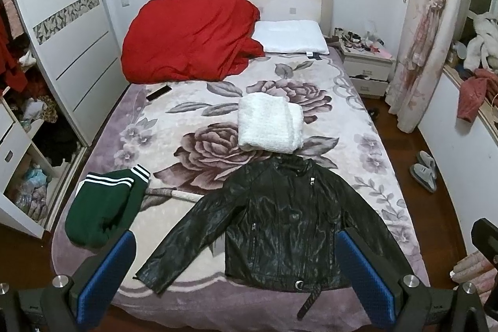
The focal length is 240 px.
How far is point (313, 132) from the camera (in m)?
1.07
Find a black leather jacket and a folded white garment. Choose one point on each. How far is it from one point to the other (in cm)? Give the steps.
Black leather jacket: at (284, 226), depth ~ 76.8 cm
Folded white garment: at (269, 127), depth ~ 94.7 cm
Offset in the image plane ~ 35.0 cm
Depth offset = 94.7 - 76.8 = 17.9 cm
Distance = sqrt(offset in the image plane**2 + depth offset**2) = sqrt(35.0**2 + 17.9**2) = 39.3 cm
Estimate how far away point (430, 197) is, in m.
1.24
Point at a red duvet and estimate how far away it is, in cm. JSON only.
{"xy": [189, 37], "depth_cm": 135.5}
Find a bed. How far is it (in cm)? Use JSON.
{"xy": [370, 135], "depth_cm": 104.9}
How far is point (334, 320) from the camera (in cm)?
60.1
